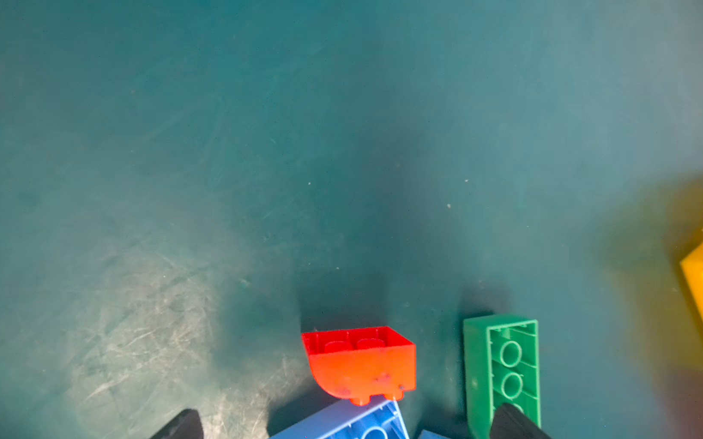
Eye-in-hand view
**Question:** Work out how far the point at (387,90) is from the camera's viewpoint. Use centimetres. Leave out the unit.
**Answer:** 16

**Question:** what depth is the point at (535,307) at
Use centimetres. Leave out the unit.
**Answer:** 18

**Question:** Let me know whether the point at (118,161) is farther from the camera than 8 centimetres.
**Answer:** yes

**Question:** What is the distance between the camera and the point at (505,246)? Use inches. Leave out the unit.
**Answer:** 7

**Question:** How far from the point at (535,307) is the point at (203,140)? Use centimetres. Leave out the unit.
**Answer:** 21

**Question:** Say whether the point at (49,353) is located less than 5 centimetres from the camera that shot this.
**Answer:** no

